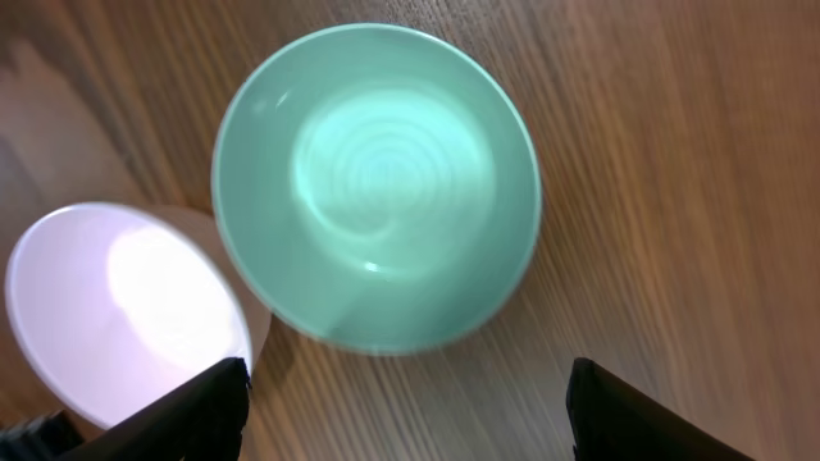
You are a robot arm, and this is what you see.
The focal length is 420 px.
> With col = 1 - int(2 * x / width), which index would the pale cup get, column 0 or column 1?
column 1
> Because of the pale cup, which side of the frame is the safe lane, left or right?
right
